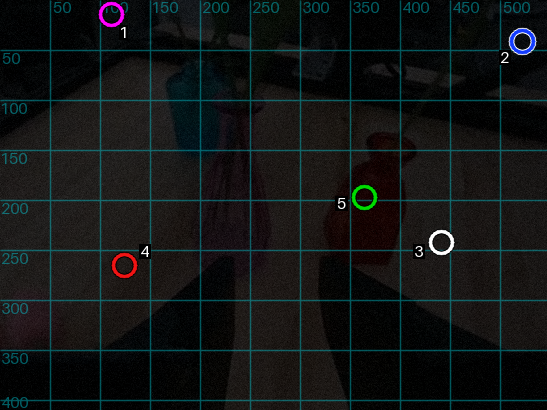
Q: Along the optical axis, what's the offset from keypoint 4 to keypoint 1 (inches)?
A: My estimate is 113.2 in.
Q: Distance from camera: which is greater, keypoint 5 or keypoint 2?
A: That's keypoint 2.
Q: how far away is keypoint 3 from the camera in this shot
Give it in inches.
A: I'd estimate 14.9 in.
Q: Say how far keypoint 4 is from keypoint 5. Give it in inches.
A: Approximately 8.1 in.
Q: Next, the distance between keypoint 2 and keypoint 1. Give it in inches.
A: Best guess: 137.6 in.
